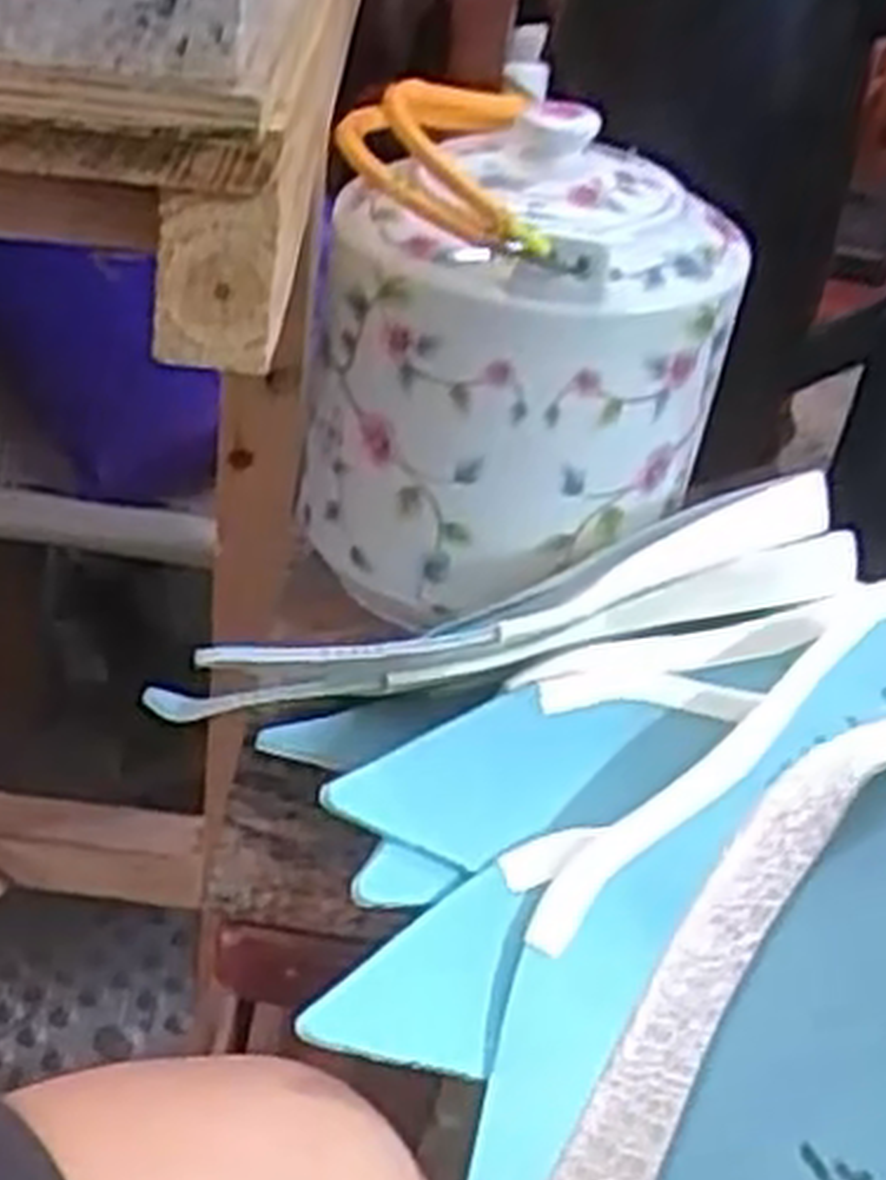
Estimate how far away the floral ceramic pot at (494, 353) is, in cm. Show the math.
Opposite edges: (525, 98), (522, 588)
Real size ≈ 18.6 cm
Size in pixels = √((525 − 522)² + (588 − 98)²) = 490 px
Focal length ≈ 1560 px
Depth = focal length × real size ÷ size in pixels = 1560 × 18.6 ÷ 490 = 59.2 cm
